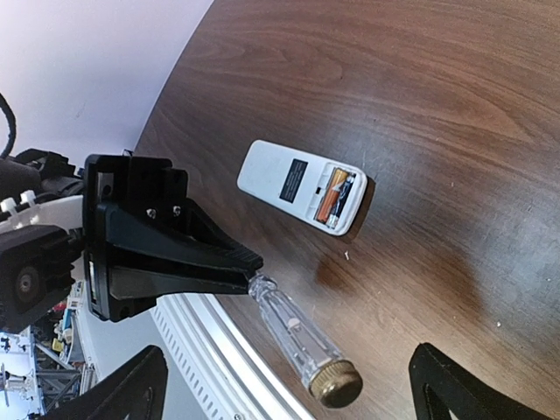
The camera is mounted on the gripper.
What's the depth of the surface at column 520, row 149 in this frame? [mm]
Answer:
In this image, the depth of the surface at column 520, row 149 is roughly 152 mm.
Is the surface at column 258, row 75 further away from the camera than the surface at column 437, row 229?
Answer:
yep
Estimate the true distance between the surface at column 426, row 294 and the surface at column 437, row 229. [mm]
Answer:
A straight line from the surface at column 426, row 294 to the surface at column 437, row 229 would be 45 mm long.
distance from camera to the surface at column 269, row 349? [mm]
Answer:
Relative to the camera, the surface at column 269, row 349 sits at a depth of 252 mm.
